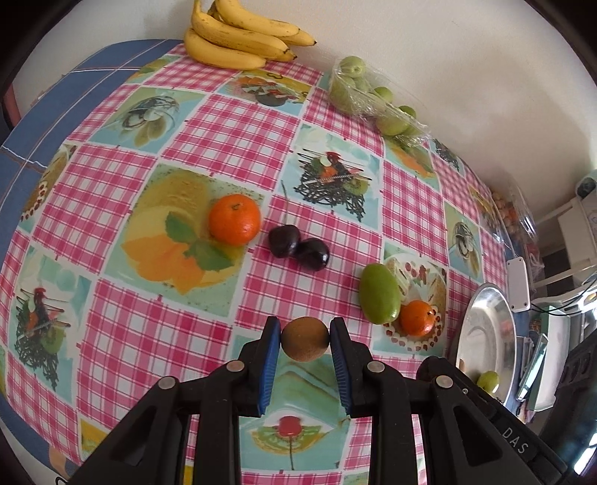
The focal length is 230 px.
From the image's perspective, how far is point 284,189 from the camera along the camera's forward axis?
0.697 feet

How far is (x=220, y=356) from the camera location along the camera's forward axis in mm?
152

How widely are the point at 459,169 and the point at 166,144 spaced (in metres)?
0.527

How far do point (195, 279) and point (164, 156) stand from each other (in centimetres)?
13.0

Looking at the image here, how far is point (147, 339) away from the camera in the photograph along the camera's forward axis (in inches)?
5.33

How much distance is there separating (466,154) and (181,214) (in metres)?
0.581

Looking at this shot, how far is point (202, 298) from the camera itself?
160mm

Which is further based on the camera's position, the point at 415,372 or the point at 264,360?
the point at 415,372

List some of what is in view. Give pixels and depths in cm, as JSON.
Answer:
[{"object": "kiwi", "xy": [305, 338], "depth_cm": 10.9}]

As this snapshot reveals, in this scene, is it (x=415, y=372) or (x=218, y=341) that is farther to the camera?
(x=415, y=372)

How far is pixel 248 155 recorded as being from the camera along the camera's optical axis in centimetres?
21.0

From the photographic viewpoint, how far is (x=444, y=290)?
0.253m

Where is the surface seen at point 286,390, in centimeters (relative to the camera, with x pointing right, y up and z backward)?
(-1.3, -10.0, -16.0)

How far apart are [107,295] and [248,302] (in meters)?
0.120

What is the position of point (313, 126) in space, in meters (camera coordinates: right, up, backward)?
(0.014, 0.172, -0.252)

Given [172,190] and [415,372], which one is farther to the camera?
[415,372]

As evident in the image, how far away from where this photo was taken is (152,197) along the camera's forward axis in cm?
16.5

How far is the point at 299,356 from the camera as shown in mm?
113
